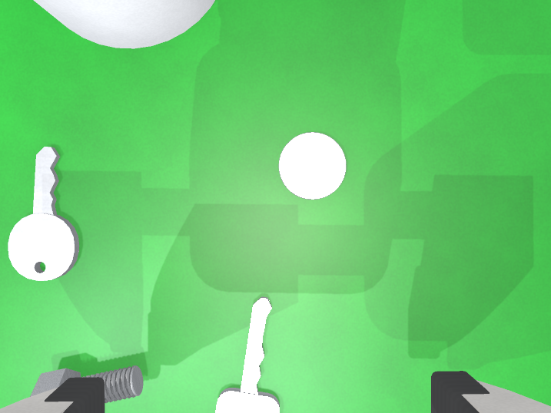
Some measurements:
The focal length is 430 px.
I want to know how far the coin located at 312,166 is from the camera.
The camera depth at the coin located at 312,166 is 0.147 meters.
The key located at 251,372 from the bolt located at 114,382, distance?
The key located at 251,372 and the bolt located at 114,382 are 0.045 meters apart.
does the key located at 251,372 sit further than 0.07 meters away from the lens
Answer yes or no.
yes
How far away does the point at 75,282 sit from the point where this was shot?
From the viewpoint of this photo, the point at 75,282 is 0.152 meters away.
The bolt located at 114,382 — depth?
The bolt located at 114,382 sits 0.140 meters from the camera.
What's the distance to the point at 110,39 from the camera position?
The photo places the point at 110,39 at a depth of 0.143 meters.
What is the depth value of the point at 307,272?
The distance from the camera to the point at 307,272 comes out to 0.149 meters.
